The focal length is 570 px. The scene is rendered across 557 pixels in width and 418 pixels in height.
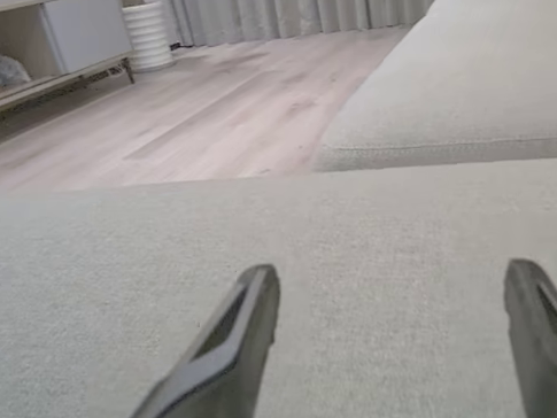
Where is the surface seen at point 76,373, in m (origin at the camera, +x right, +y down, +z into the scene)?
(-0.099, 0.082, 0.298)

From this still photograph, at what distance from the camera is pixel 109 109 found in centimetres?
278.2

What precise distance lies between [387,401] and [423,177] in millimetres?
237

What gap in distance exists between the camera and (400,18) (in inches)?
142.76

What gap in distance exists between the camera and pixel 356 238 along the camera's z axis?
1.147 ft

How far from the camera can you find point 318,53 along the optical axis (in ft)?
10.426

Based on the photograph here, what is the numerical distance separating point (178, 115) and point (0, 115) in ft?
3.800

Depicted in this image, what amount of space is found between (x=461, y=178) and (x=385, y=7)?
11.535 feet

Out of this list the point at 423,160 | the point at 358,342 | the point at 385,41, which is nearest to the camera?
the point at 358,342

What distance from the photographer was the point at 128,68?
10.953 ft

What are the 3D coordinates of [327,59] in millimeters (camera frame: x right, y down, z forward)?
(264, -785, 3006)

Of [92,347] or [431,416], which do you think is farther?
[92,347]

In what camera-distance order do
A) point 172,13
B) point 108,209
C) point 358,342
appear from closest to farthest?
point 358,342
point 108,209
point 172,13

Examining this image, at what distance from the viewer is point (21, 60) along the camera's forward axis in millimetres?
2903

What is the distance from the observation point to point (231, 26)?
4090 millimetres

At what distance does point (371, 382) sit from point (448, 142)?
0.440 m

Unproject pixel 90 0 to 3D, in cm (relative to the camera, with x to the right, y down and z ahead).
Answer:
(-89.7, -101.2, 299.8)

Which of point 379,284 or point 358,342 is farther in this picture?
point 379,284

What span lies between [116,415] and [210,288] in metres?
0.091

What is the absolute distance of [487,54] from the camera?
81.9 centimetres

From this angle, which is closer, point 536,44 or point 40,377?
point 40,377

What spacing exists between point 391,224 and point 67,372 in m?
0.199

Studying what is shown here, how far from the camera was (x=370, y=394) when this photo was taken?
233 mm
